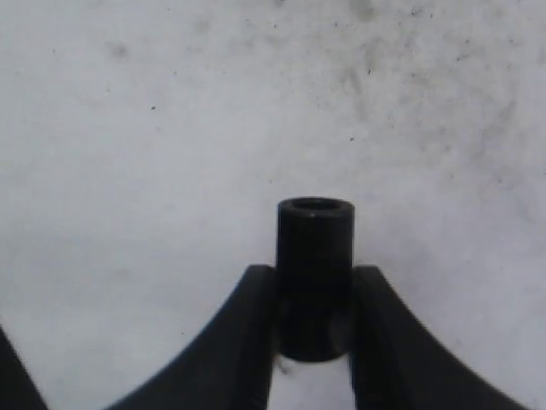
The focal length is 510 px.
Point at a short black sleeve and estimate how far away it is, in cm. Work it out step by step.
Position in the image: (315, 231)
Opposite edges: (311, 362), (316, 197)
Apparent size = √((316 − 311)² + (362 − 197)²) = 165 px
Real size ≈ 3.7 cm
Depth = focal length × real size / apparent size = 510 × 3.7 / 165 = 11.4 cm
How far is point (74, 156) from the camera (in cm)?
27.4
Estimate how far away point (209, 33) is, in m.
0.277
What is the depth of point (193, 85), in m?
0.278
